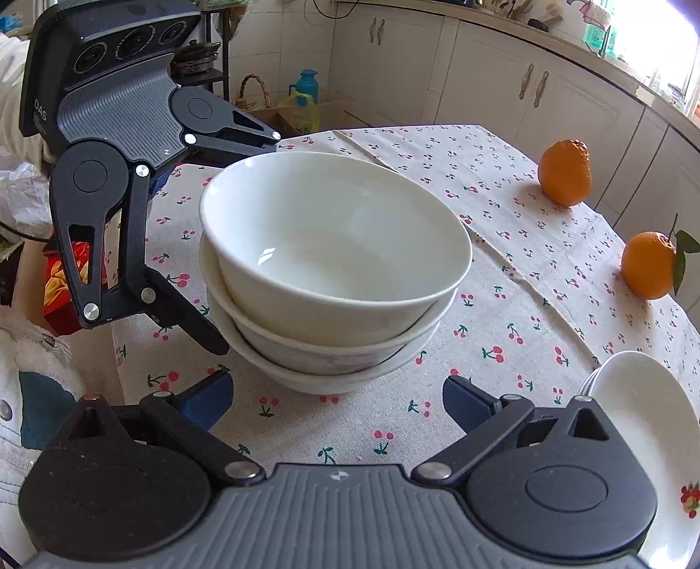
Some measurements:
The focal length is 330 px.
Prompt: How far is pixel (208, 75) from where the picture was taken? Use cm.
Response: 109.8

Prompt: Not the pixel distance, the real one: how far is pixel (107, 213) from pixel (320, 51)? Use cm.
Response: 193.4

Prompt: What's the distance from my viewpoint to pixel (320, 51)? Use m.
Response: 1.466

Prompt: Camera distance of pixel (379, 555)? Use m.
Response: 0.034

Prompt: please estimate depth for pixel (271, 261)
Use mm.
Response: 156

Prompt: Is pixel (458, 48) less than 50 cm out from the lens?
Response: no

